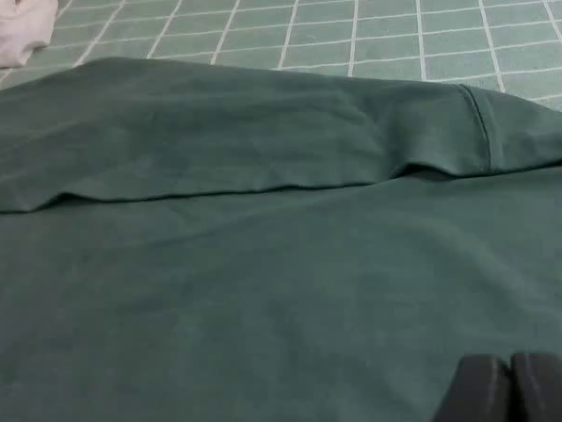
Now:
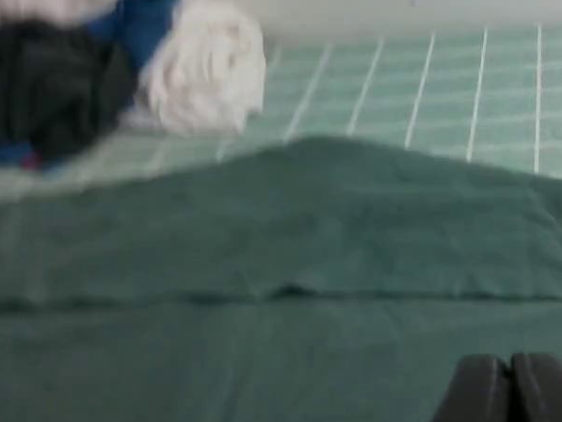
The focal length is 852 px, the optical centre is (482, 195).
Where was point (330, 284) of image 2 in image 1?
[114, 186]
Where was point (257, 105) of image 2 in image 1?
[44, 39]
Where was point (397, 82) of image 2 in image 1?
[204, 17]
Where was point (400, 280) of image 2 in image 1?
[195, 178]
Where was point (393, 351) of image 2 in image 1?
[182, 239]
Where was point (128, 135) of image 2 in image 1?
out of view
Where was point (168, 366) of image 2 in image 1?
out of view
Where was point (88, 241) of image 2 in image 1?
out of view
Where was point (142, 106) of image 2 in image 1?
out of view
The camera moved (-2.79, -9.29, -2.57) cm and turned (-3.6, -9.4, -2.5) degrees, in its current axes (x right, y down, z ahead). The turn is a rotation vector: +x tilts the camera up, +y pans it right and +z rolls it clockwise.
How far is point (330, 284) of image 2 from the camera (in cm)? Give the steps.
In image 1: (114, 186)
Lens distortion: small
Corrected for the turn = (114, 186) rotated by (3.6, 9.4, 2.5) degrees = (271, 122)
Parallax in y = 122 - 284 = -162 px
Pixels from centre = 122 - 195 = -73 px
Depth = (focal length * move down - pixels from centre * move ahead) / parallax = (852 * (-9.29) - (-73) * (-2.57)) / (-162) = (-7915.08 - 187.61) / (-162) = -8102.69 / (-162) = 50.0 cm
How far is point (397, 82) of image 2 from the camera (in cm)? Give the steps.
In image 1: (204, 17)
Lens distortion: small
Corrected for the turn = (204, 17) rotated by (3.6, 9.4, 2.5) degrees = (358, -41)
Parallax in y = -41 - 82 = -123 px
Pixels from centre = -41 - 195 = -236 px
Depth = (focal length * move down - pixels from centre * move ahead) / parallax = (852 * (-9.29) - (-236) * (-2.57)) / (-123) = (-7915.08 - 606.52) / (-123) = -8521.6 / (-123) = 69.3 cm
